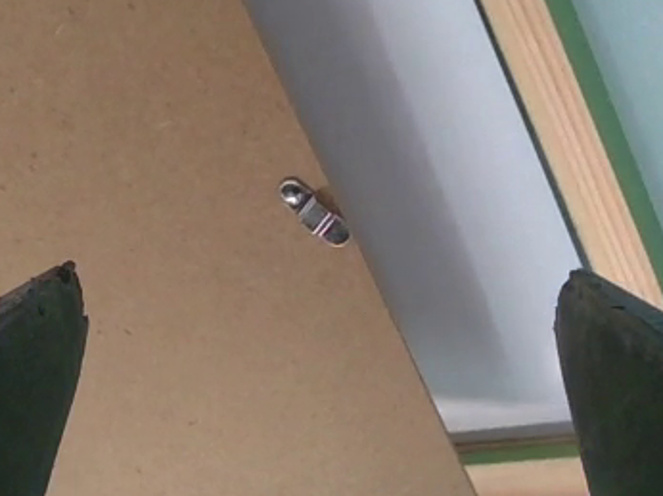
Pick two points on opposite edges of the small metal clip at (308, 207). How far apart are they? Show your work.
True size ≈ 2.3 cm
Edges: (283, 182), (345, 244)
Apparent size = sqrt((345 - 283)^2 + (244 - 182)^2) = 88 px
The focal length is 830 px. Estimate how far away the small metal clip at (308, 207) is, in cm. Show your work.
Distance from the camera = focal length * true size / apparent size = 830 * 2.3 / 88 = 21.7 cm
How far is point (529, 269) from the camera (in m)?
0.25
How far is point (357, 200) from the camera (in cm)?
27.6
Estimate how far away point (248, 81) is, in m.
0.21
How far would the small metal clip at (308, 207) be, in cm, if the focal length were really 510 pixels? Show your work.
Distance from the camera = focal length * true size / apparent size = 510 * 2.3 / 88 = 13.3 cm
